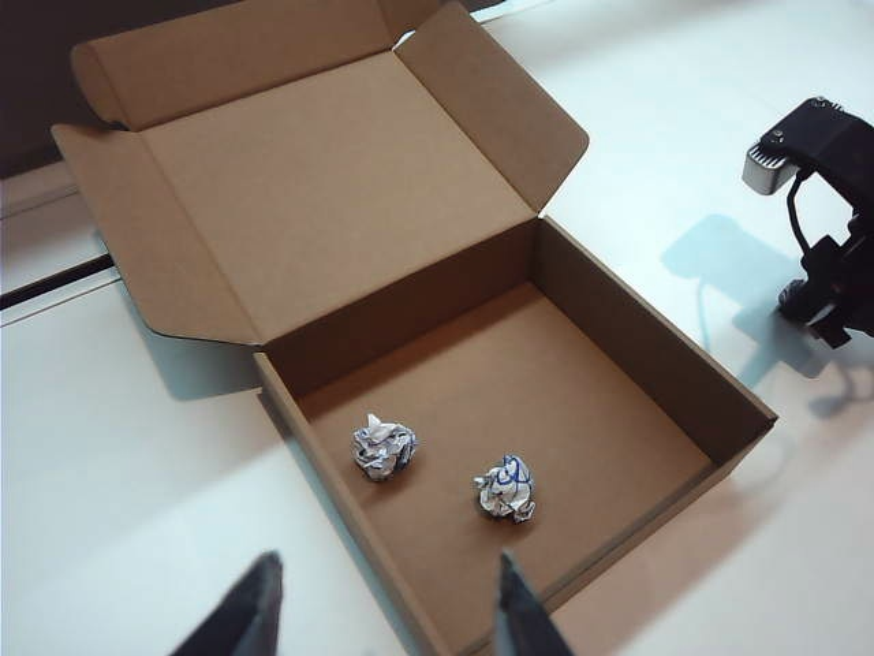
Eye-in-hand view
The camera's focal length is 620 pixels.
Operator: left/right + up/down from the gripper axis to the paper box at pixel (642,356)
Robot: right 12.5 centimetres / down 11.8 centimetres
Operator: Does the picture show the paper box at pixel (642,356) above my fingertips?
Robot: yes
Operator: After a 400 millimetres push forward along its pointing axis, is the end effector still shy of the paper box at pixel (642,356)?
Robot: no
